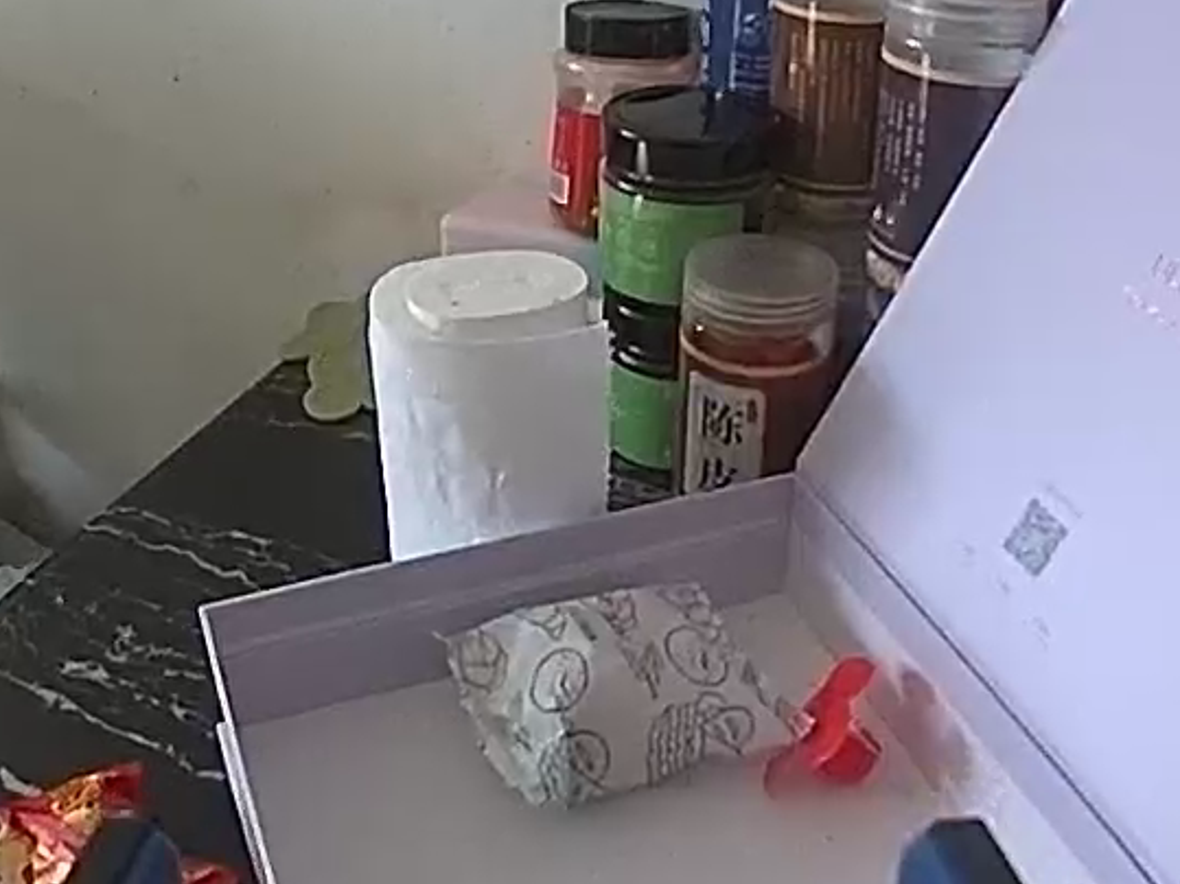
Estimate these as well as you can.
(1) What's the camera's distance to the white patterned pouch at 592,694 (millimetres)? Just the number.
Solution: 421
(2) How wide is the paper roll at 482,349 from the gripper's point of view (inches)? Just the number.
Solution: 3.2
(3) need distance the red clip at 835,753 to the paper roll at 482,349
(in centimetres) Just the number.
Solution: 17.5
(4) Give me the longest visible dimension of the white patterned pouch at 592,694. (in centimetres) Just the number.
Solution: 9.4
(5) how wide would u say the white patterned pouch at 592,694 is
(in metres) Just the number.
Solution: 0.065
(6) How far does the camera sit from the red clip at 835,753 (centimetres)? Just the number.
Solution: 42.5
